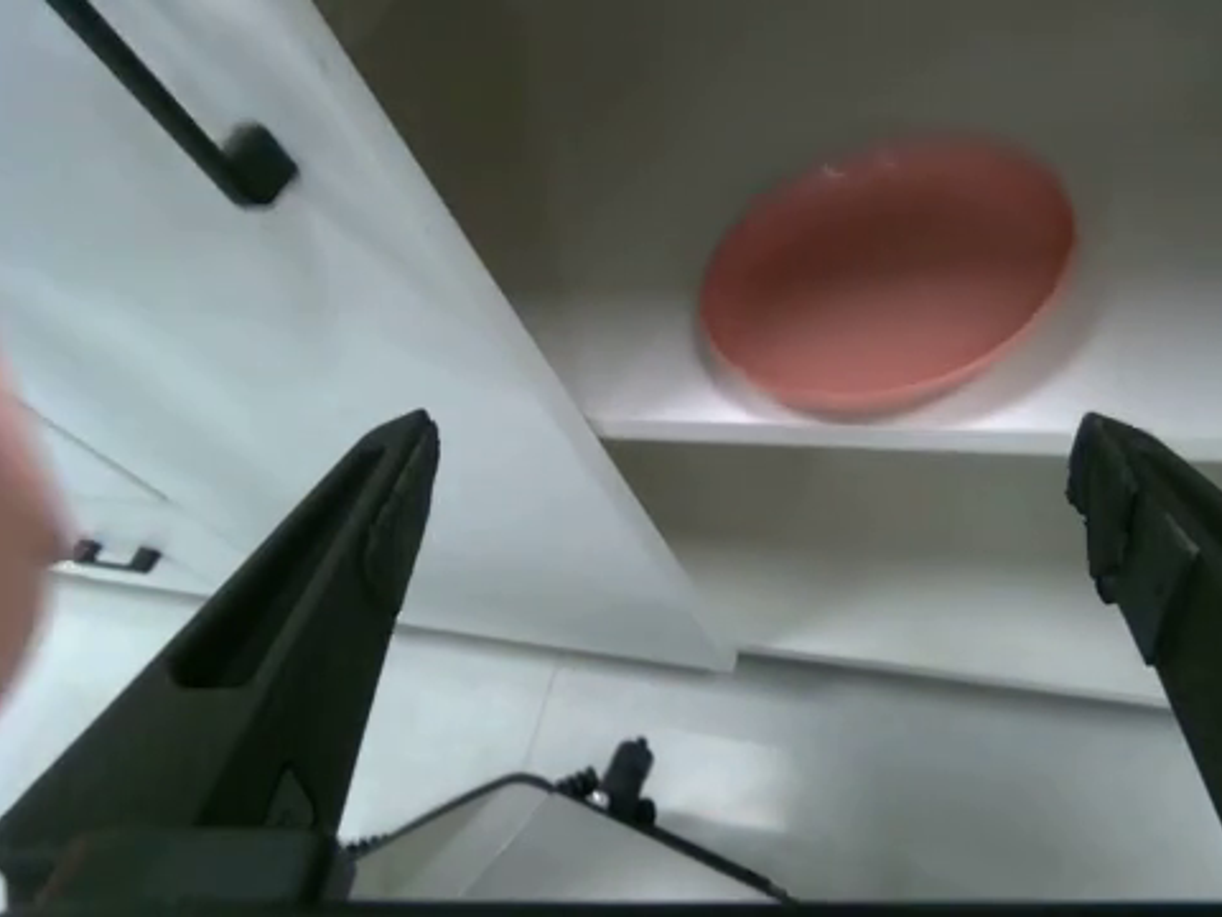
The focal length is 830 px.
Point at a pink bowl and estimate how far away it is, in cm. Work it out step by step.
Pixel: (884, 276)
Opposite edges: (725, 358), (1062, 189)
Apparent size = sqrt((1062 - 725)^2 + (358 - 189)^2) = 377 px
Real size ≈ 16.4 cm
Distance = focal length * real size / apparent size = 830 * 16.4 / 377 = 36.1 cm
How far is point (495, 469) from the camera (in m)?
0.432
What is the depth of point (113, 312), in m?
0.375
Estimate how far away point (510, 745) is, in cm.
76.1
